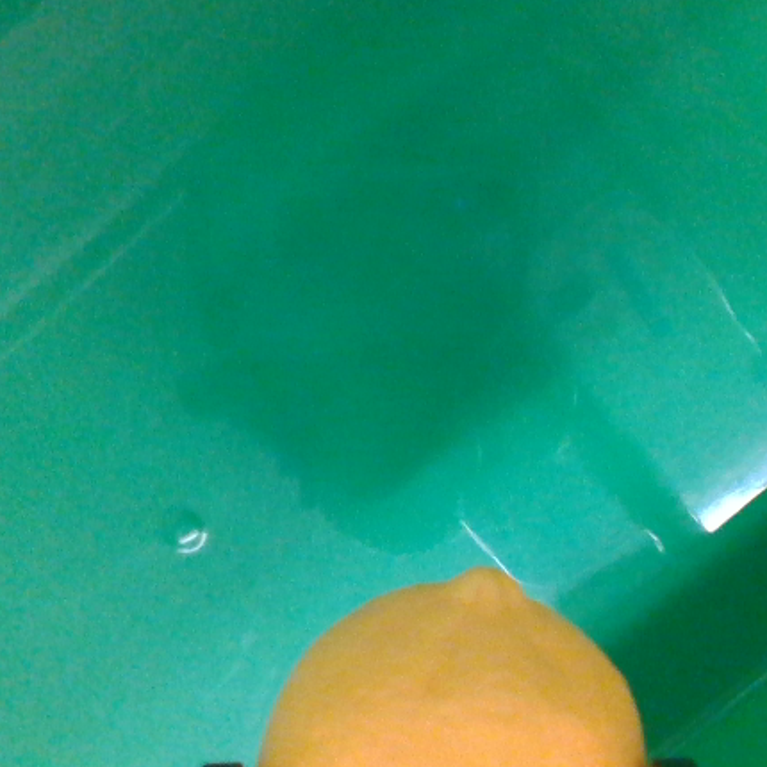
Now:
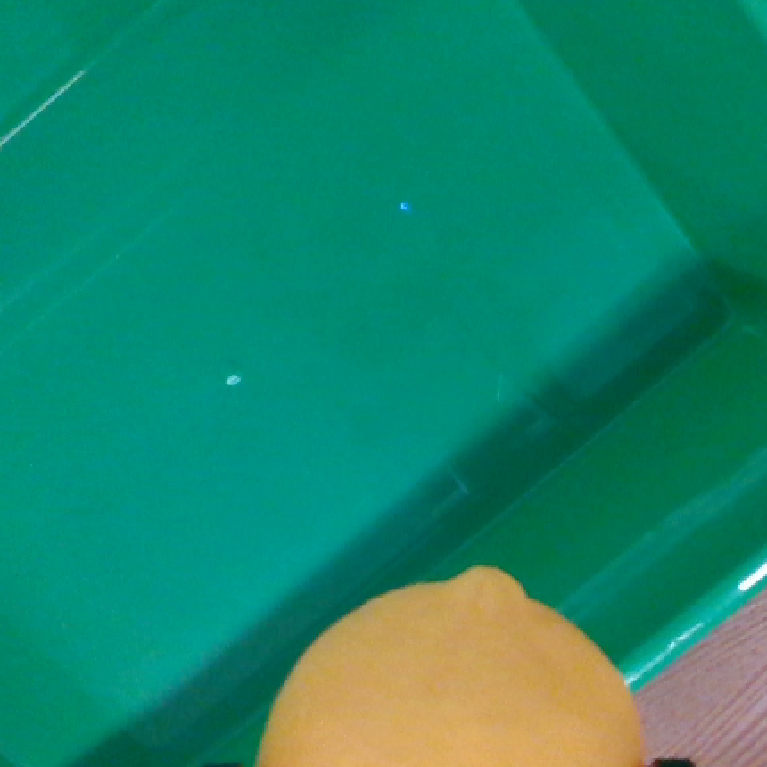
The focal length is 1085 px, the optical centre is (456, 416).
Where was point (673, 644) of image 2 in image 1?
out of view
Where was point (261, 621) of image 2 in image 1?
out of view
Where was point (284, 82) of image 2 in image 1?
[282, 14]
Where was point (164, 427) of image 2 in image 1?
[70, 626]
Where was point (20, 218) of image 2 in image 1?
out of view
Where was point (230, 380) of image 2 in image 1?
[186, 541]
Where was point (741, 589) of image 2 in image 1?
out of view
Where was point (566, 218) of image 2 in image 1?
out of view
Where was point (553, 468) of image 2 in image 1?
[741, 682]
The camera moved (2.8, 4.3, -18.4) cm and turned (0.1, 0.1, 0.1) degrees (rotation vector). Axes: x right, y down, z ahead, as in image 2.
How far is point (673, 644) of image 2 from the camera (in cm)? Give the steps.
In image 1: out of view, so can't triangulate
Depth ≈ 33.2 cm
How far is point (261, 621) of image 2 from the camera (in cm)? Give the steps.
In image 1: out of view, so can't triangulate
Depth ≈ 44.7 cm
